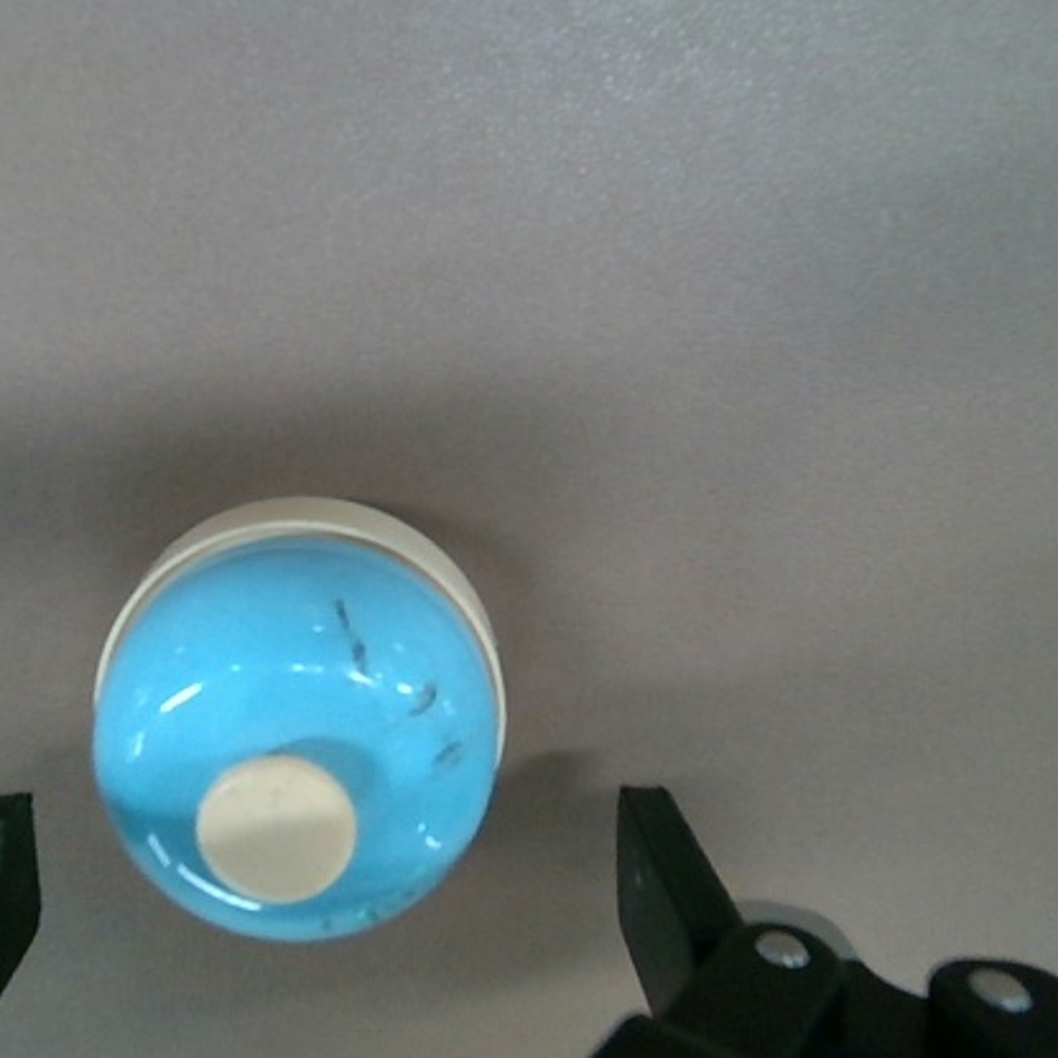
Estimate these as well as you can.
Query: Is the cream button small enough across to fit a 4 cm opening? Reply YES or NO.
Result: YES
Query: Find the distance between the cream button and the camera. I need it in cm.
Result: 11.6 cm
